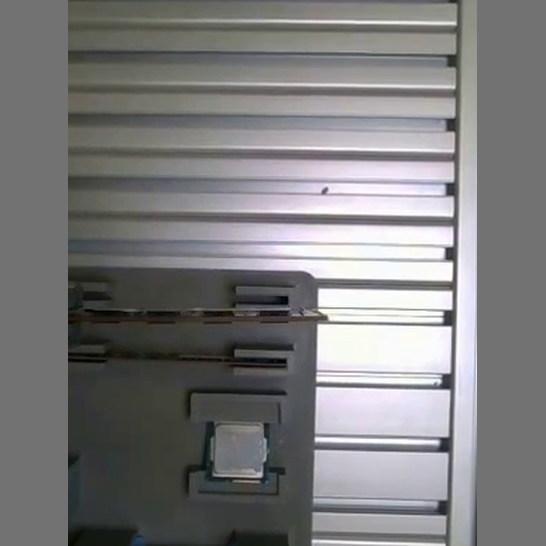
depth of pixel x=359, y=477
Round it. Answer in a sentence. Pixel x=359, y=477 sits 0.35 m from the camera.
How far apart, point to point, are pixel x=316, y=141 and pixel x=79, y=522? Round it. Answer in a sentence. The segment joining pixel x=316, y=141 and pixel x=79, y=522 has a length of 0.28 m.
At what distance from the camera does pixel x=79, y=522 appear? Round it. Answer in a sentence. The camera sees pixel x=79, y=522 at a depth of 0.33 m.
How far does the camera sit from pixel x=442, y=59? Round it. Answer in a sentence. Pixel x=442, y=59 lies at roughly 0.35 m from the camera.
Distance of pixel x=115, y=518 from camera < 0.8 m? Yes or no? yes
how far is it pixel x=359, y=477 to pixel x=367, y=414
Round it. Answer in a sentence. The distance separating pixel x=359, y=477 and pixel x=367, y=414 is roughly 0.04 m.
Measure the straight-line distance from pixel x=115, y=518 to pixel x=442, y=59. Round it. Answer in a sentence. As the crow flies, pixel x=115, y=518 to pixel x=442, y=59 is 0.35 m.
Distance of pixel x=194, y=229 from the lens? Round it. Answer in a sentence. The distance from the camera to pixel x=194, y=229 is 0.34 m.
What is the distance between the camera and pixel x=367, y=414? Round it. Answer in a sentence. Along the camera's viewing axis, pixel x=367, y=414 is 0.35 m out.
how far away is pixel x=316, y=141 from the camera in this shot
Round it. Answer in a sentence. The distance from the camera to pixel x=316, y=141 comes out to 0.34 m.
